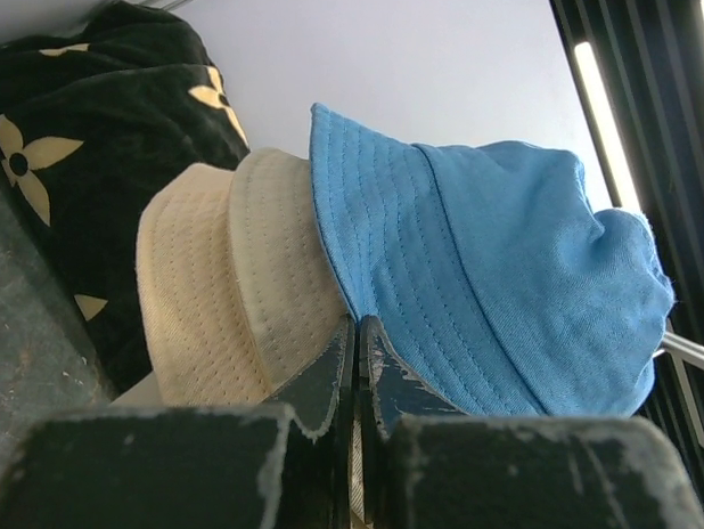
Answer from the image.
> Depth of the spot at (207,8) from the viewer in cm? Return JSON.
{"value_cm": 71.4}
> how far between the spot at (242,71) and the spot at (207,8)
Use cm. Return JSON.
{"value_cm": 10.5}
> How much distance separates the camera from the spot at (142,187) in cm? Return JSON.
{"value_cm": 57.1}
